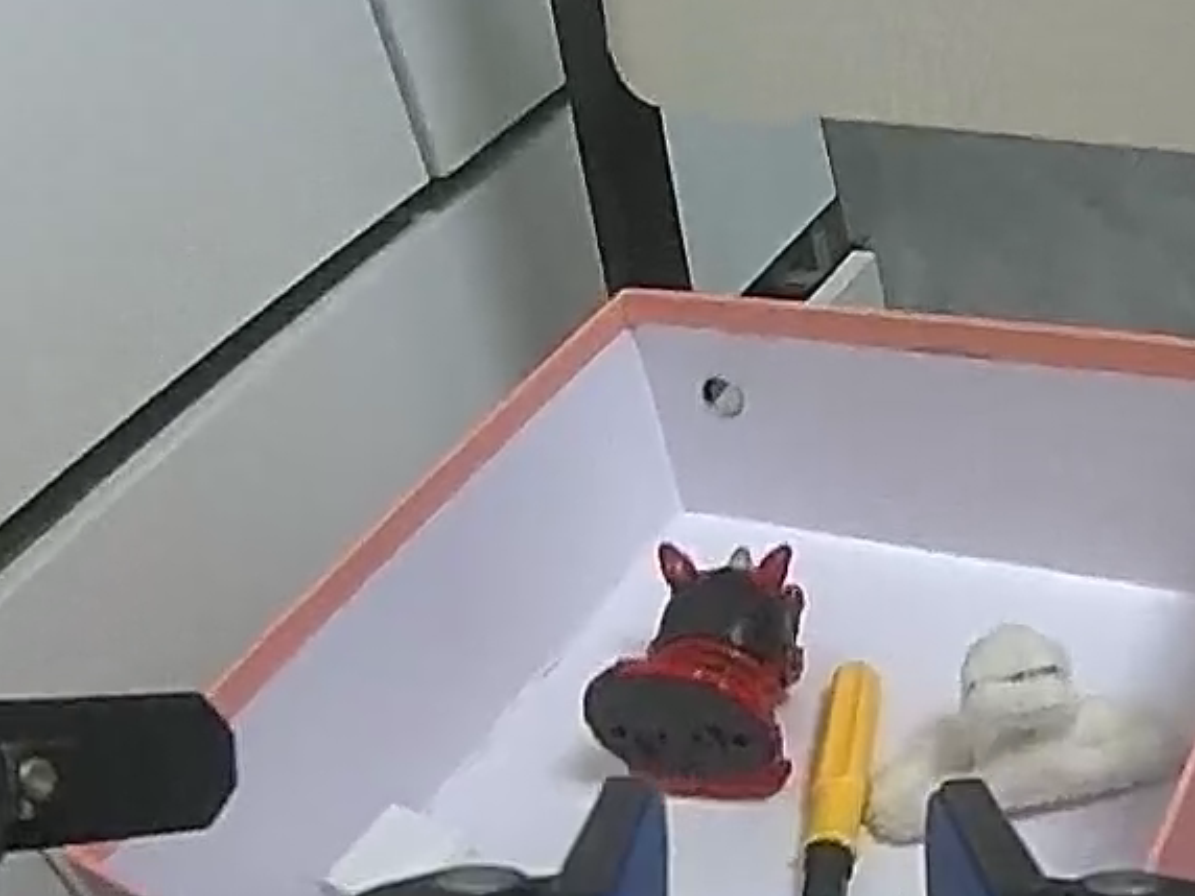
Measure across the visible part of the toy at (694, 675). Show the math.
Real size: about 8.4 cm
Opposite edges: (681, 795), (706, 569)
Apparent size = sqrt((706 - 681)^2 + (795 - 569)^2) = 227 px
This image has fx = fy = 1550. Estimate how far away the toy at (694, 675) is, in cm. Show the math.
Distance = focal length * real size / apparent size = 1550 * 8.4 / 227 = 57.4 cm
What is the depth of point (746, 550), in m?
0.669
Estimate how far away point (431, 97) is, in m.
0.750
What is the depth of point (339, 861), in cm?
53.8
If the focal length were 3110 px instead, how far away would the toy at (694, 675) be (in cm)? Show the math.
Distance = focal length * real size / apparent size = 3110 * 8.4 / 227 = 115.1 cm
